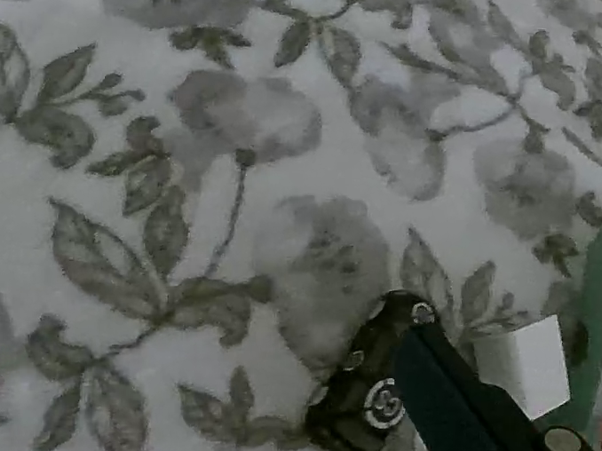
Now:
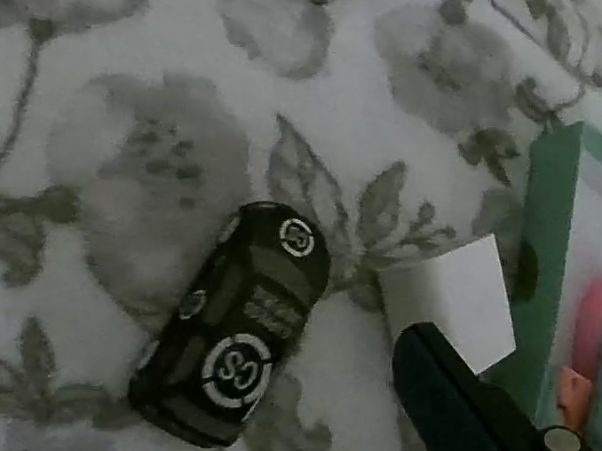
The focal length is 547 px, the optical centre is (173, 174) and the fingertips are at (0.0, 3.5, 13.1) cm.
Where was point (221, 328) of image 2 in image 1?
[377, 374]
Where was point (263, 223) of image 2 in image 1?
[400, 305]
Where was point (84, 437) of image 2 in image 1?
out of view
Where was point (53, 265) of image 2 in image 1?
[255, 332]
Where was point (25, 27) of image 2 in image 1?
[233, 155]
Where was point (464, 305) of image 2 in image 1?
[533, 368]
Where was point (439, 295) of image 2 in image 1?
[516, 359]
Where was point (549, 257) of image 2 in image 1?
[596, 332]
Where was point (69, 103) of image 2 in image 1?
[268, 216]
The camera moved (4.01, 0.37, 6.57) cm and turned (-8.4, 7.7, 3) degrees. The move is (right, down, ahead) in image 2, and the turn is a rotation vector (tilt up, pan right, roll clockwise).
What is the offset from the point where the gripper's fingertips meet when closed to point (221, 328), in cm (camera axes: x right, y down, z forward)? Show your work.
In image 1: (377, 374)
Lens distortion: too large to triangulate
Depth by eye ≈ 13.1 cm
Right of the camera = (x - centre x) · depth / focal length = (221 - 173) · 13.1 / 547 = 1.1 cm
Down from the camera = (y - centre y) · depth / focal length = (328 - 174) · 13.1 / 547 = 3.7 cm
Offset = (right, down, depth) - fingertips = (1.1, 3.7, 13.1) - (0.0, 3.5, 13.1) = (1.1, 0.2, 0.0) cm
Between the fingers? yes
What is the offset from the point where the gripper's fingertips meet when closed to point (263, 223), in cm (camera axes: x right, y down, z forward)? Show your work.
In image 1: (400, 305)
Lens distortion: too large to triangulate
Depth by eye ≈ 15.1 cm
Right of the camera = (x - centre x) · depth / focal length = (263 - 173) · 15.1 / 547 = 2.5 cm
Down from the camera = (y - centre y) · depth / focal length = (223 - 174) · 15.1 / 547 = 1.4 cm
Offset = (right, down, depth) - fingertips = (2.5, 1.4, 15.1) - (0.0, 3.5, 13.1) = (2.5, -2.1, 2.0) cm
Between the fingers? no
